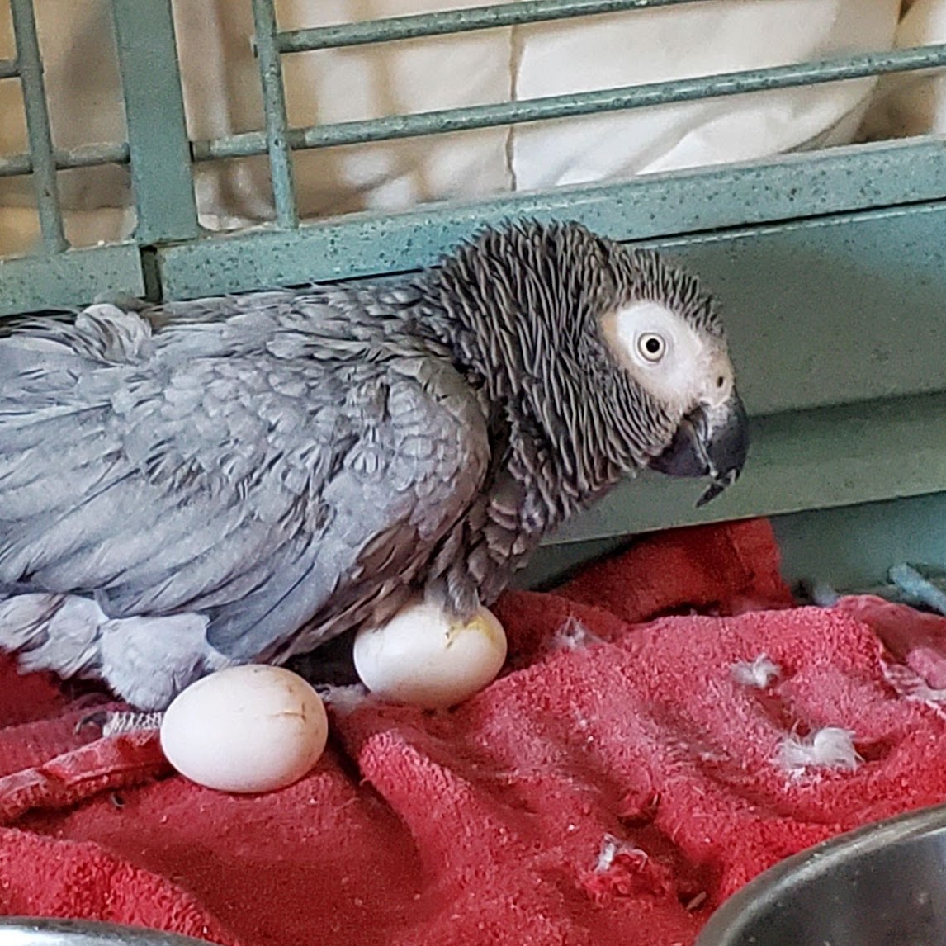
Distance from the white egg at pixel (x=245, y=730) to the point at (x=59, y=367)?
Straight line: 101 mm.
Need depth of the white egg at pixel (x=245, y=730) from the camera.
I'd estimate 566 mm.
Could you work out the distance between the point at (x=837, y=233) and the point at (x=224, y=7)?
Around 174 mm, point to point.
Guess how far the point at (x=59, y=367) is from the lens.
Estimated at 592 mm.
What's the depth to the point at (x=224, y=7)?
643 mm.
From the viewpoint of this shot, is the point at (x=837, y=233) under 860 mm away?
yes
